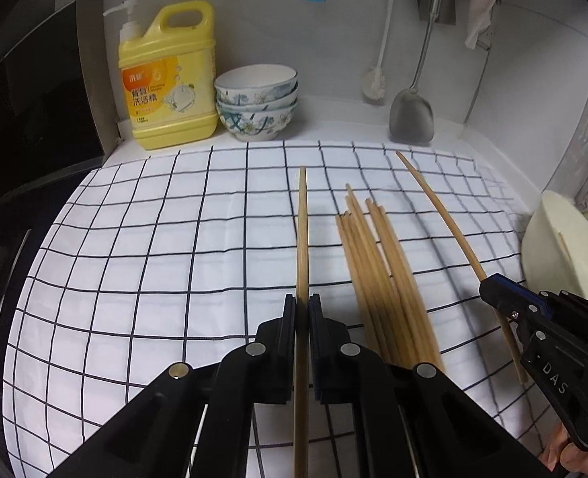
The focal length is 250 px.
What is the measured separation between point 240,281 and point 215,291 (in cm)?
2.2

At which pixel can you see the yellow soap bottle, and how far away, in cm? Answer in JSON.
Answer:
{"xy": [169, 79], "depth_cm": 24.4}

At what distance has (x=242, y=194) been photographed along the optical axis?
0.257 metres

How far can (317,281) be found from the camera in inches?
7.68

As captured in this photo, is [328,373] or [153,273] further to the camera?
[153,273]

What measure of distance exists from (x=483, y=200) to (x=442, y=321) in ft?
0.790

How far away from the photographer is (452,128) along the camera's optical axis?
0.443 metres

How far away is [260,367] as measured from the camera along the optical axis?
7.3 centimetres

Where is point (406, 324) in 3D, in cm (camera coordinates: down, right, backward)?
(6.7, 8.8, -16.9)

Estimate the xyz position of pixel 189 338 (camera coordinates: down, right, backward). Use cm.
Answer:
(7.1, -7.6, -15.5)

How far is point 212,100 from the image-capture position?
295 mm

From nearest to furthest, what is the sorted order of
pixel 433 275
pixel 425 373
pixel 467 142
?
pixel 425 373, pixel 433 275, pixel 467 142

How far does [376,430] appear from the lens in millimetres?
42

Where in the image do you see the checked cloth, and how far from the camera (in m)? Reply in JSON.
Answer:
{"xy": [149, 252], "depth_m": 0.201}

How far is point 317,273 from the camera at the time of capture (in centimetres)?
20.0

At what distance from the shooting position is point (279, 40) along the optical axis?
0.975 ft

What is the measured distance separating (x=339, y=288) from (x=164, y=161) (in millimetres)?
261

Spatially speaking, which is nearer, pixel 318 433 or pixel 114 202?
pixel 318 433

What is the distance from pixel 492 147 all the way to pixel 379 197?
38.1 centimetres
